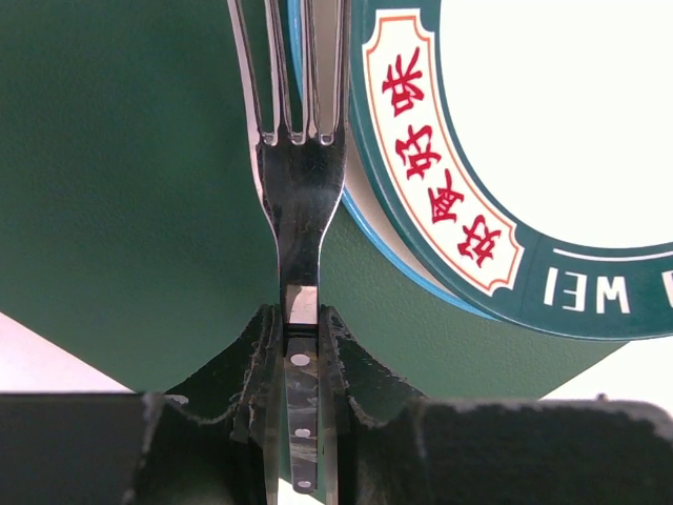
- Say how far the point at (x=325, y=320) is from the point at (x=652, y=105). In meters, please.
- 0.114 meters.
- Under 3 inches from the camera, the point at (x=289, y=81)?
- No.
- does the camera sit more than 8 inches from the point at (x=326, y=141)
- No.
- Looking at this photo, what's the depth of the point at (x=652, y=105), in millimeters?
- 138 millimeters.
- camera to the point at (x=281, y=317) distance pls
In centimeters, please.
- 12.6 centimeters.
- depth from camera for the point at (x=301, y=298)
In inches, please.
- 4.9 inches.
